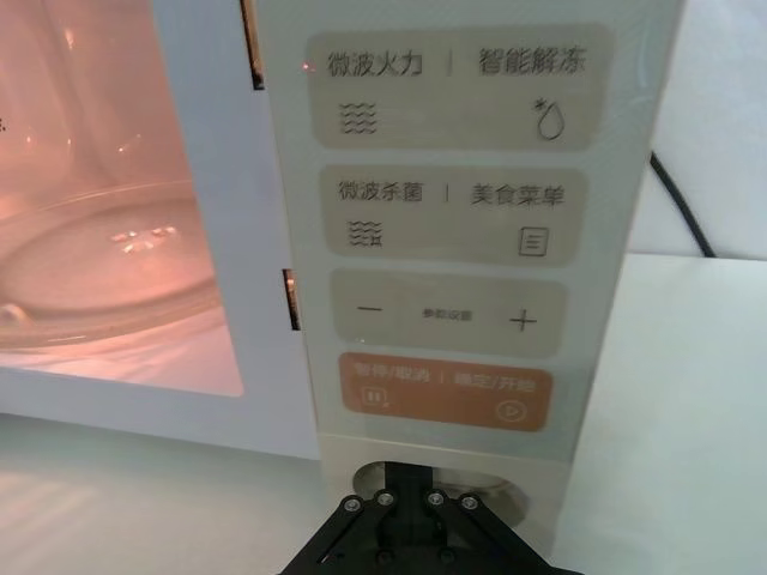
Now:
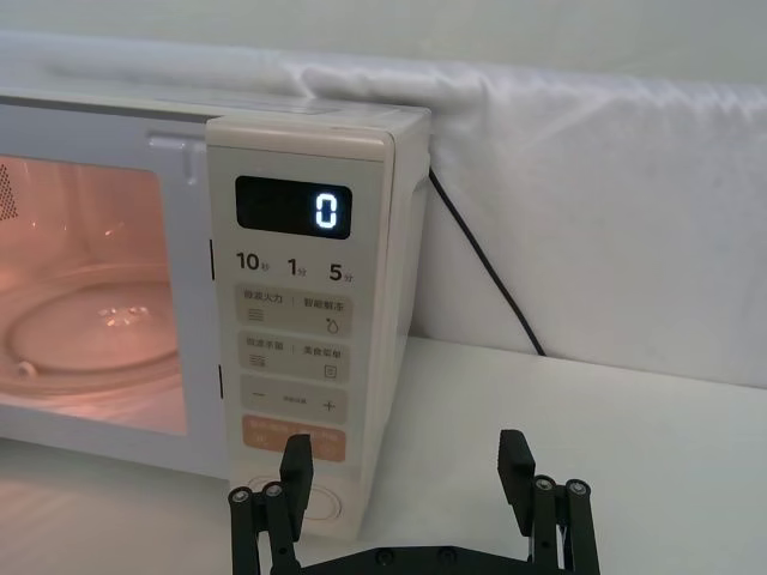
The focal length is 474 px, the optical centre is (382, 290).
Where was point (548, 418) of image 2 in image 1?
[761, 337]
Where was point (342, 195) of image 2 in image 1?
out of view
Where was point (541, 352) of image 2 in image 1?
[709, 253]
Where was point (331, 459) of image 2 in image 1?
[517, 427]
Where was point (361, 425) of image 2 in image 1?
[590, 357]
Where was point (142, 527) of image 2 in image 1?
[192, 538]
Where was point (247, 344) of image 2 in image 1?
[341, 198]
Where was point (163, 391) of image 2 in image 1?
[203, 330]
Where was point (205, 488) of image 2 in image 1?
[280, 469]
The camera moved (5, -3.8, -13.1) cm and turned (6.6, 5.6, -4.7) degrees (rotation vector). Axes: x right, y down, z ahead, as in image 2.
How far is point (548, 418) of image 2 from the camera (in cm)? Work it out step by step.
In image 1: (761, 337)
Lens distortion: small
With the camera's turn undone = (761, 337) rotated by (-6.6, -5.6, 4.7) degrees = (690, 416)
Disparity in x = 690 − 548 = 142 px
Pixels from centre = 690 − 382 = 308 px
Depth = (focal length × move right − pixels from centre × move ahead) ÷ disparity = (474 × 5 − 308 × (-13.1)) ÷ 142 = (2370 − (-4034.8)) ÷ 142 = 6404.8 ÷ 142 = 45.1 cm
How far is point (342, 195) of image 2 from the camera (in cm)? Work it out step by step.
In image 1: out of view, so can't triangulate
Depth ≈ 20.4 cm
